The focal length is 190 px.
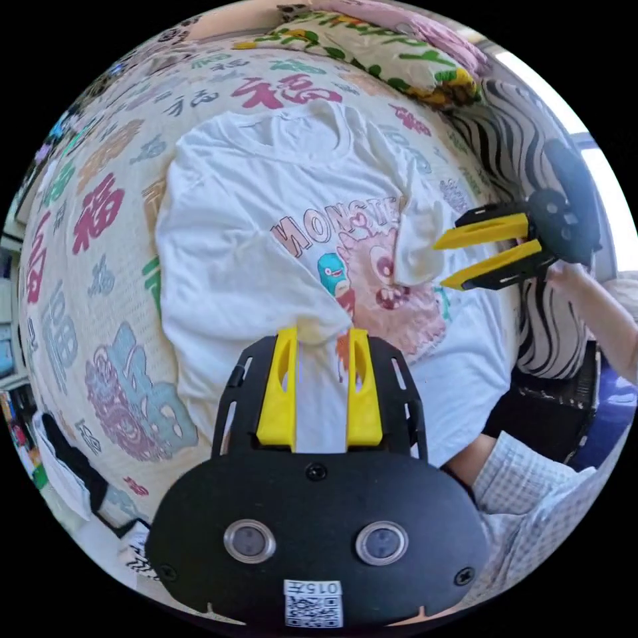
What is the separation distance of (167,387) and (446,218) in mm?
572

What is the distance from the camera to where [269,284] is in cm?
22.0

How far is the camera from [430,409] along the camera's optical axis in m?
0.314

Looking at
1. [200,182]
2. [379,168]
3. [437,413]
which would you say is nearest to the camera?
[200,182]

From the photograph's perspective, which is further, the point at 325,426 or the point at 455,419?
the point at 455,419

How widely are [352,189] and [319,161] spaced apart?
2.74 inches

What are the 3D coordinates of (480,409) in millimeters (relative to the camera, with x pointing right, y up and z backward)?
(448, -234, -379)

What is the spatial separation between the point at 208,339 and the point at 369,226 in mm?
273

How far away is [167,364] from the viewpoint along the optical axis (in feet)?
0.634

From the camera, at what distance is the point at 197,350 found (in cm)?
20.4

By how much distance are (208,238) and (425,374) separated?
39.9 cm

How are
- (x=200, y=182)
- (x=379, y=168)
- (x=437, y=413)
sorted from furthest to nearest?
(x=437, y=413)
(x=379, y=168)
(x=200, y=182)

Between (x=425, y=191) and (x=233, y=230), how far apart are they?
14.70 inches

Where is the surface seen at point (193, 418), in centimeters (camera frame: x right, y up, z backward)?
(-17.7, -12.7, -20.3)

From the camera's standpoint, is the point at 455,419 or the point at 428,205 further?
the point at 455,419

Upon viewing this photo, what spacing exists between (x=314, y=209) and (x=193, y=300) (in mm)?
200

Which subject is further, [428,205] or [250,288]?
[428,205]

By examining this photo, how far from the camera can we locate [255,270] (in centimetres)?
21.6

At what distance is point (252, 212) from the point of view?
210 mm

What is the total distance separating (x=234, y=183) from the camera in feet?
0.657

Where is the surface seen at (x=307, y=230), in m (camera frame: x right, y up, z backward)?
(-0.019, 0.127, -0.228)

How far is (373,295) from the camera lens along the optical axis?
0.257 m

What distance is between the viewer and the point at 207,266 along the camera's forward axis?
202 mm
